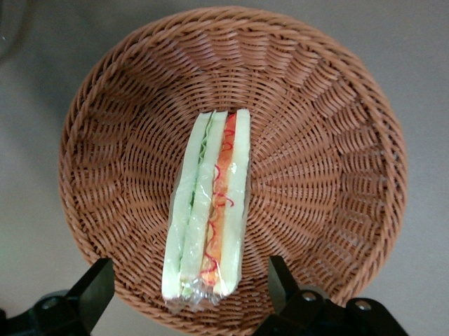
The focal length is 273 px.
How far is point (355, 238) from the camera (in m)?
0.243
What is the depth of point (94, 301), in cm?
12.3
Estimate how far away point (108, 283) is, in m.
0.139
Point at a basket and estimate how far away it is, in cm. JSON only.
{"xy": [330, 154], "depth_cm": 25.2}
